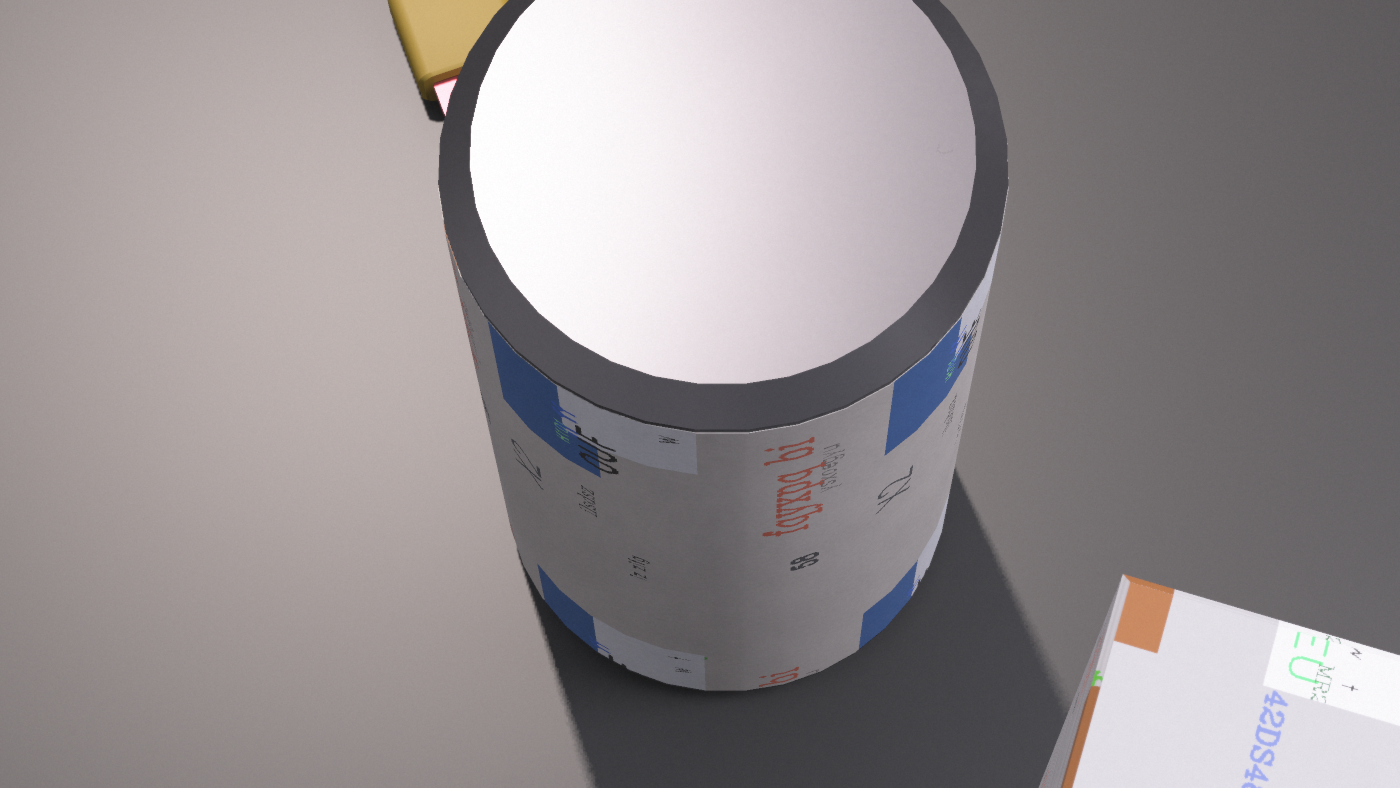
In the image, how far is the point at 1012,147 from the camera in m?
0.491

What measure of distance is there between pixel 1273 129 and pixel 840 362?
0.543 ft

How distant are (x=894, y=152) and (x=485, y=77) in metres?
0.048

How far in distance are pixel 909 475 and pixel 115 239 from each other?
0.506ft

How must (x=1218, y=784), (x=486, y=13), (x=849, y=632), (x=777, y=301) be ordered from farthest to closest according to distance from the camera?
(x=486, y=13), (x=849, y=632), (x=777, y=301), (x=1218, y=784)

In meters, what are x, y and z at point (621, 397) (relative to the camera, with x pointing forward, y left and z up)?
(0.350, 0.009, 0.000)

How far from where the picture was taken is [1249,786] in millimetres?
275

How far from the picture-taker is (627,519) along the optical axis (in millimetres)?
388

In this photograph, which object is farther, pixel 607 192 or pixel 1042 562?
pixel 1042 562

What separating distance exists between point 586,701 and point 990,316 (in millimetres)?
86

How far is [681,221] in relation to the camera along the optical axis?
354 millimetres

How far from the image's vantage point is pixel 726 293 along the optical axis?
13.83 inches

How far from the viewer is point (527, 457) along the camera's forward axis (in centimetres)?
39.3

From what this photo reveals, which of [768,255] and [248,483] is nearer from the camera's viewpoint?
[768,255]

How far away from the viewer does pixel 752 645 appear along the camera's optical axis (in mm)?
434

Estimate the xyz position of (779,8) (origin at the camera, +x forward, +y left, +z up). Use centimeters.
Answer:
(36.4, -0.9, 4.5)

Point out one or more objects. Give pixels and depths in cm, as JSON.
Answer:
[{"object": "can", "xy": [724, 312], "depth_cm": 35.1}]

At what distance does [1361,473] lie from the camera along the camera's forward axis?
472mm
